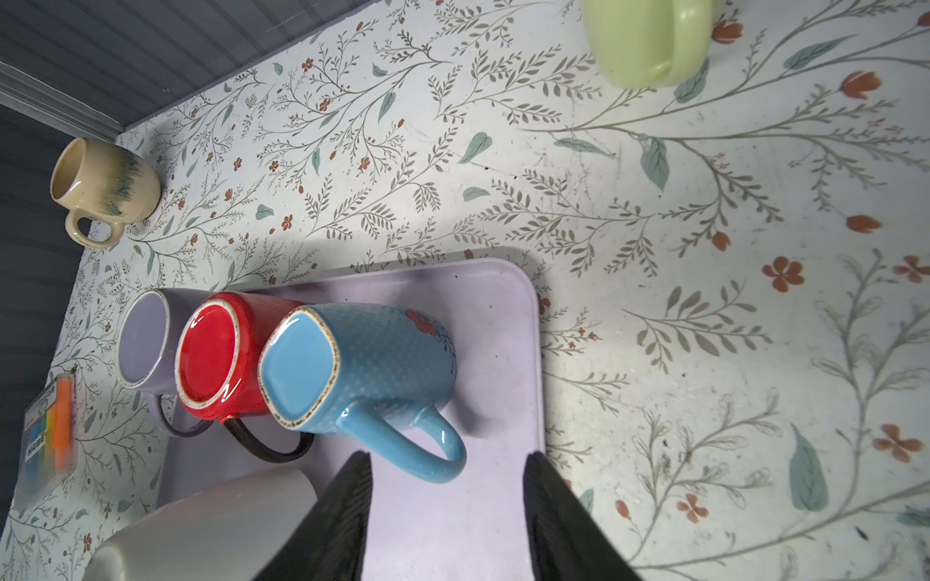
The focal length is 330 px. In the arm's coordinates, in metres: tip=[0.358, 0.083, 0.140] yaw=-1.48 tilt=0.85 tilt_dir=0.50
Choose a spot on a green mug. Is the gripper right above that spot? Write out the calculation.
Green mug: at (650, 37)
Spot straight below the gripper: (528, 425)
Offset right in the picture ≈ 0.091 m
Offset up in the picture ≈ 0.194 m
Picture right, in the arm's axes = (cos(yaw), sin(yaw)) = (cos(-1.48), sin(-1.48)) = (0.091, -0.996)
Picture up, in the arm's axes = (-sin(yaw), cos(yaw)) = (0.996, 0.091)
Move = offset right × picture right + offset up × picture up = 0.091 × (0.091, -0.996) + 0.194 × (0.996, 0.091) = (0.202, -0.073) m
Goal = tip + move = (0.358, 0.083) + (0.202, -0.073) = (0.560, 0.010) m
Distance to move = √(0.202² + (-0.073)²) = 0.215 m
Lined up (within 0.02 m)? 0.215 ≥ 0.02, so no
